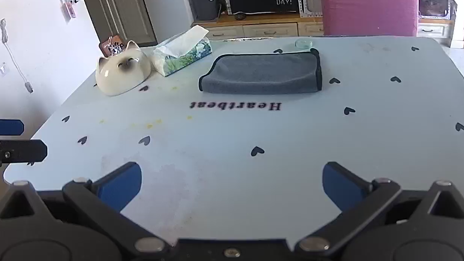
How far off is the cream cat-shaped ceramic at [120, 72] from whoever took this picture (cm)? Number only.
75.2
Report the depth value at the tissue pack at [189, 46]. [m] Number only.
0.814
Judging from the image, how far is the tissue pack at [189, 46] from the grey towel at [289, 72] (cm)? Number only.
30.9
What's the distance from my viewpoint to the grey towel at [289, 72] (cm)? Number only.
68.7
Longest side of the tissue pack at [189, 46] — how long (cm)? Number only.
17.8
